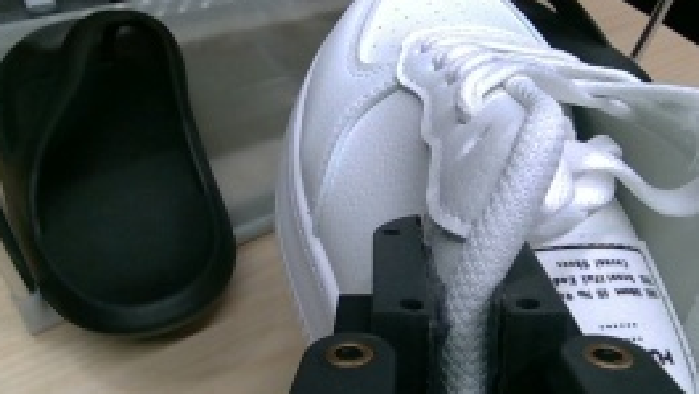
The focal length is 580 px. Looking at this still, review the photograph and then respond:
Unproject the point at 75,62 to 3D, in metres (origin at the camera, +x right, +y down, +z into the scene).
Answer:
(-0.152, -0.075, 0.336)

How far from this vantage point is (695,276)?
0.111 m

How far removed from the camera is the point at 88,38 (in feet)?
1.152

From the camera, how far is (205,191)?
0.992ft

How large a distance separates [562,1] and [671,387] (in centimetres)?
48.0

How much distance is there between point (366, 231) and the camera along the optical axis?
142 mm

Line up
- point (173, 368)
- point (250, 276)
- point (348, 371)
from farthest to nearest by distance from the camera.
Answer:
1. point (250, 276)
2. point (173, 368)
3. point (348, 371)

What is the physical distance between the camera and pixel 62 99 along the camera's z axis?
31.7 centimetres

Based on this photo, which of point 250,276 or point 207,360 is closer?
point 207,360

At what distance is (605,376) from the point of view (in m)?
0.065

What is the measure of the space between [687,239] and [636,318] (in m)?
0.023

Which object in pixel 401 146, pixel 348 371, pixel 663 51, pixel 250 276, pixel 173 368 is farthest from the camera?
pixel 663 51

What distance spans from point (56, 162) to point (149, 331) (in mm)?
118

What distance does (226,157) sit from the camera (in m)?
0.371

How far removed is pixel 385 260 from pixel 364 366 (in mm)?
29

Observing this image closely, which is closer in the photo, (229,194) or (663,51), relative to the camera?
(229,194)

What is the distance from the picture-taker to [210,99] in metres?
0.413

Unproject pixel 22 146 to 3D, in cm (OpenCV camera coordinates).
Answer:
(-16.2, -2.5, 30.0)

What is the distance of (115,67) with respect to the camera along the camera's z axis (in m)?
0.381

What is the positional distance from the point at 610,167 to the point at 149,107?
29.2 cm

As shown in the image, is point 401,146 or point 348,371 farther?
point 401,146

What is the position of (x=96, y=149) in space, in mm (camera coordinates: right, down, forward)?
(-137, -25, 325)
